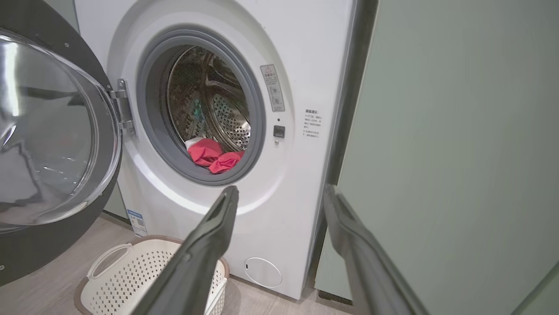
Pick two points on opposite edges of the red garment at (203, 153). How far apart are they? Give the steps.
Actual span ≈ 8.7 cm
Endpoints: (193, 160), (218, 144)
Span in pixels = sqrt((218 - 193)^2 + (160 - 144)^2) = 30 px
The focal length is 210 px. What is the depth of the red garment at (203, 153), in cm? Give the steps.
Distance from the camera = focal length * actual span / span in pixels = 210 * 8.7 / 30 = 60.9 cm
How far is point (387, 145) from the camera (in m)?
0.377
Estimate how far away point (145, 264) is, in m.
0.623
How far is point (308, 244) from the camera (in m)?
0.509
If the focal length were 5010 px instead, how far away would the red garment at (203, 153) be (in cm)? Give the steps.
Distance from the camera = focal length * actual span / span in pixels = 5010 * 8.7 / 30 = 1452.9 cm
